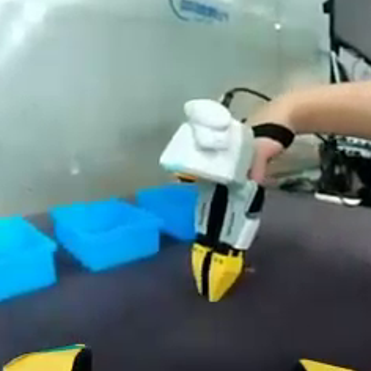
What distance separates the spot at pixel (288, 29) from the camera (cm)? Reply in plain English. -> The spot at pixel (288, 29) is at a depth of 118.9cm.
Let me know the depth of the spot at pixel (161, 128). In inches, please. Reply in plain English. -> The range from the camera to the spot at pixel (161, 128) is 34.6in.
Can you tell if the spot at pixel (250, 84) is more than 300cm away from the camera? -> No.
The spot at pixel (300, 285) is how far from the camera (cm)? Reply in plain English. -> In this image, the depth of the spot at pixel (300, 285) is roughly 37.1cm.
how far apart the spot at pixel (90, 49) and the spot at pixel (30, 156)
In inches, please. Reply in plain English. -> distance from the spot at pixel (90, 49) to the spot at pixel (30, 156) is roughly 10.9in
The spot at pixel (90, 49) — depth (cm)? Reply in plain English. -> Relative to the camera, the spot at pixel (90, 49) sits at a depth of 70.5cm.
